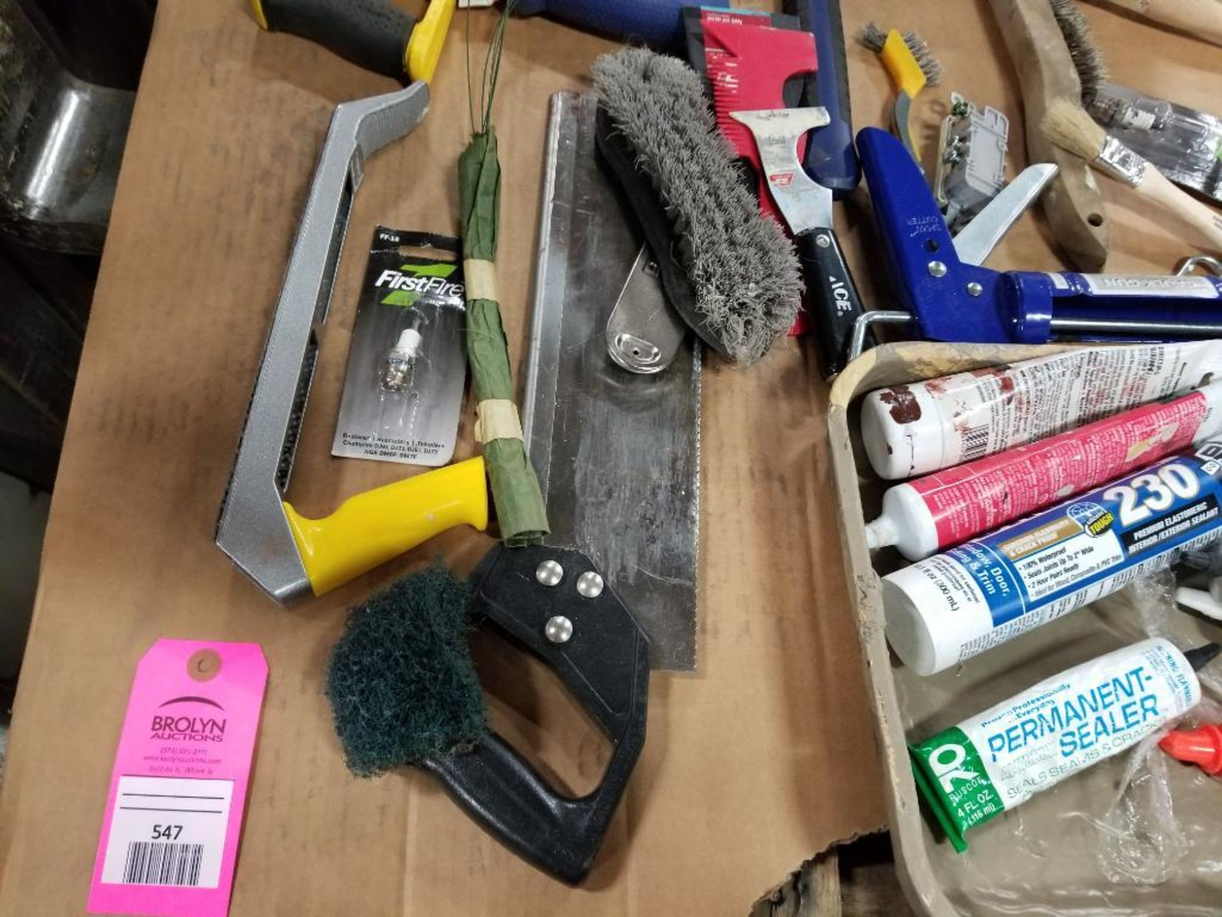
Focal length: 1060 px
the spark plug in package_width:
7cm
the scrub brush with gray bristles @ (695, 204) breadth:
7cm
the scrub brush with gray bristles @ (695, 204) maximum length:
20cm
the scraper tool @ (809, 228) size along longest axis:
17cm
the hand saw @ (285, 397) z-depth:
57cm
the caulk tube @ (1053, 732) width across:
5cm
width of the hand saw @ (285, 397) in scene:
13cm
